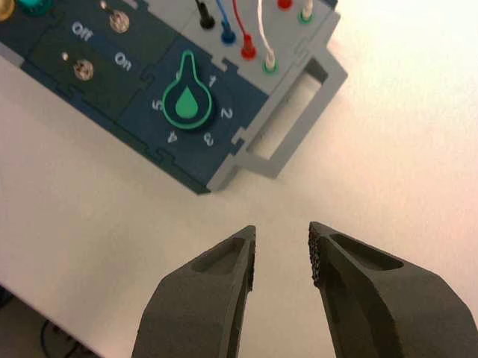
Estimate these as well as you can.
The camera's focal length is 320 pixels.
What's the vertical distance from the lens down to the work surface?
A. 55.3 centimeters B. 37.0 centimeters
B
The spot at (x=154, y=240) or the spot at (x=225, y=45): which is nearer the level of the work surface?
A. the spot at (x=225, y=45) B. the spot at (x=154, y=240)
B
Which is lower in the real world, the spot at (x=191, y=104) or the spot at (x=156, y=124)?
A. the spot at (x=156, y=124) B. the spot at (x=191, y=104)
A
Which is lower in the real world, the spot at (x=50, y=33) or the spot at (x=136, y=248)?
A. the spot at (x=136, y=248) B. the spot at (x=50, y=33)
A
